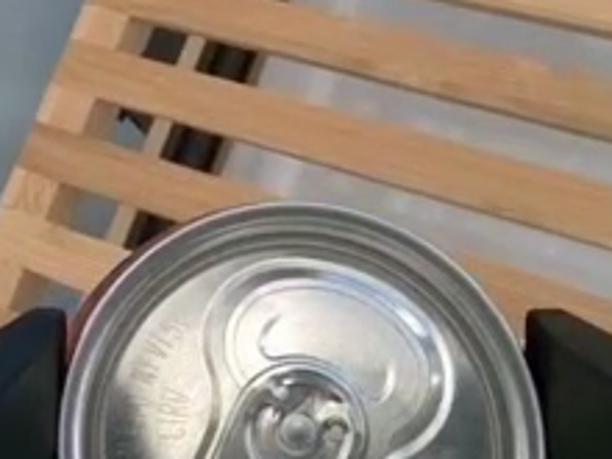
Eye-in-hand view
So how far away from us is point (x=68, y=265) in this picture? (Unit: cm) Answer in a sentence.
The camera is separated from point (x=68, y=265) by 24.8 centimetres.
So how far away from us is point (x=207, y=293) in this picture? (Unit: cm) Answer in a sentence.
Looking through the camera, point (x=207, y=293) is about 10.8 centimetres away.
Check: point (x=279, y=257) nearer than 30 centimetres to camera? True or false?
True.
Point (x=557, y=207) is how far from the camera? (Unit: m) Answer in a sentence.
The distance between the lens and point (x=557, y=207) is 0.233 metres.
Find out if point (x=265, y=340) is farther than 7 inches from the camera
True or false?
False.
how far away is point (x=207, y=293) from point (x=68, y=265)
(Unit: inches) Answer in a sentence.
Taking depth into account, point (x=68, y=265) and point (x=207, y=293) are 5.9 inches apart.
